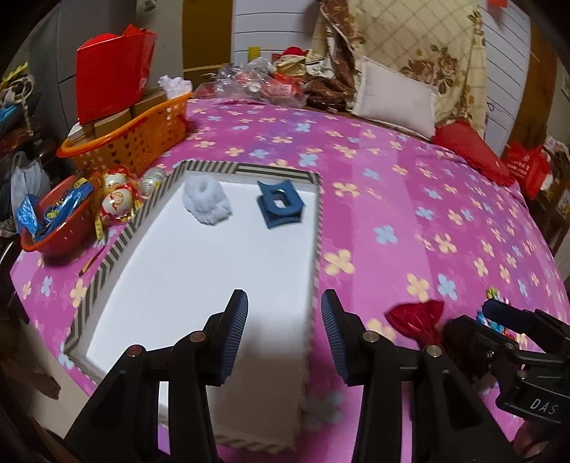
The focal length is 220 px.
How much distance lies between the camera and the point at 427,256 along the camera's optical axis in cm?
26.5

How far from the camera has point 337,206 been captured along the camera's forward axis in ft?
1.039

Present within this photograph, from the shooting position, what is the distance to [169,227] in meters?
0.264

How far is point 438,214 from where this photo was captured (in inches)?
13.13

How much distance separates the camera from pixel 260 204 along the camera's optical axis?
299mm

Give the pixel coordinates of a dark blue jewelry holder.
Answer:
(280, 207)

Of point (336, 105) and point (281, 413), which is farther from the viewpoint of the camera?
point (336, 105)

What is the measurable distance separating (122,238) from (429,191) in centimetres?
53.7

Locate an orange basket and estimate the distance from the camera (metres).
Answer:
(143, 134), 0.316 metres

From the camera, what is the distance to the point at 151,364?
6.3 cm

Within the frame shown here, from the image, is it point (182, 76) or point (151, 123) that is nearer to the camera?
point (151, 123)

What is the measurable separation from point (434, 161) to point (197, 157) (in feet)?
2.034

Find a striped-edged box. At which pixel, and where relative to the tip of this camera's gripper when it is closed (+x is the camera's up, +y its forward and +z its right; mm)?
[318,228], offset (47, 112, 37)

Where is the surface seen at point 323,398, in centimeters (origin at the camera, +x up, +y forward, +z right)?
(-13.8, 15.1, 3.3)

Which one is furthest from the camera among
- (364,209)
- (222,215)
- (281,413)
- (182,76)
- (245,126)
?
(182,76)

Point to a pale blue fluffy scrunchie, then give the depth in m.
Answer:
[207, 200], 0.244 m

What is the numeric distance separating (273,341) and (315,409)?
0.075m

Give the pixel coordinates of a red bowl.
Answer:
(59, 228)

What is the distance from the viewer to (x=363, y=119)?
0.794 m

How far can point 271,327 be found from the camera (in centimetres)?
19.2

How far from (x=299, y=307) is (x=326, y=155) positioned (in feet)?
1.067

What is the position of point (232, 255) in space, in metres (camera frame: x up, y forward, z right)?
(-0.018, 0.245, -0.061)

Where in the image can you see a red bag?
(110, 71)
